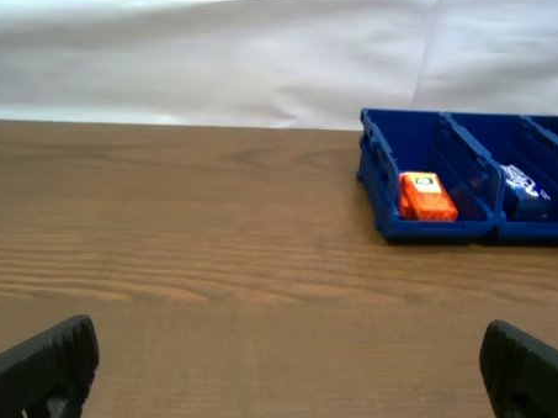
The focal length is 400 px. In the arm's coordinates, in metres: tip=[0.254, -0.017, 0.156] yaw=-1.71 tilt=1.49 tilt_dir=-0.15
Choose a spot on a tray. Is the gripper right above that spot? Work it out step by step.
Tray: pixel (513, 226)
Where the gripper would land: below the picture
Error right in the picture ≈ 0.207 m
Error up in the picture ≈ 0.249 m
Picture right, in the arm's axes = (cos(yaw), sin(yaw)) = (cos(-1.71), sin(-1.71)) = (-0.139, -0.990)
Picture up, in the arm's axes = (-sin(yaw), cos(yaw)) = (0.990, -0.139)
Move = error right * picture right + error up * picture up = 0.207 * (-0.139, -0.990) + 0.249 * (0.990, -0.139) = (0.218, -0.240) m
Goal = tip + move = (0.254, -0.017) + (0.218, -0.240) = (0.472, -0.257) m
Length of the move = sqrt(0.218^2 + (-0.240)^2) = 0.324 m
Lined up (within 0.02 m)? 0.324 >= 0.02, so no
